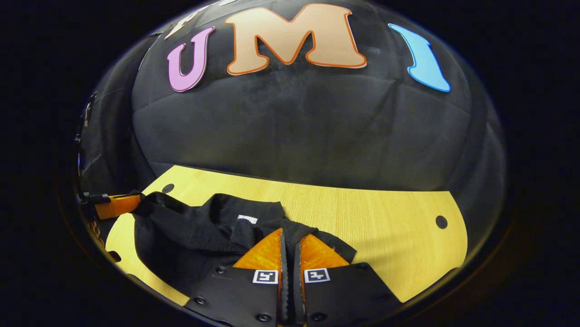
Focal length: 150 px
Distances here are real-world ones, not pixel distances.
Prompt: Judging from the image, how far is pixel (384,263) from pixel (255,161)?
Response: 44.5 cm

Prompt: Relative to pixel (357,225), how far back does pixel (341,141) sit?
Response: 8.6 cm

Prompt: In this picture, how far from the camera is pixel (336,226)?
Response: 27.3 cm

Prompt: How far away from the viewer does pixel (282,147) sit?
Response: 40.5 cm

